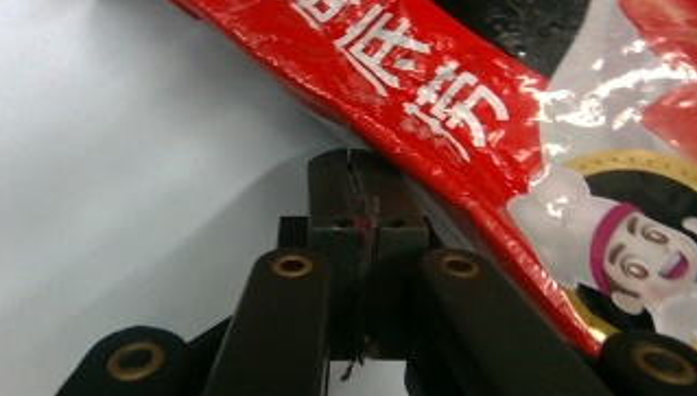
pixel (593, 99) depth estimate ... 0.082 m
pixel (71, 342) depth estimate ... 0.097 m
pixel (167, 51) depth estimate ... 0.115 m
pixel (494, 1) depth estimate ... 0.086 m
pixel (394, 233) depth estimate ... 0.076 m
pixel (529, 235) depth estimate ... 0.079 m
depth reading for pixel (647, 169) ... 0.092 m
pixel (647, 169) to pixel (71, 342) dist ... 0.120 m
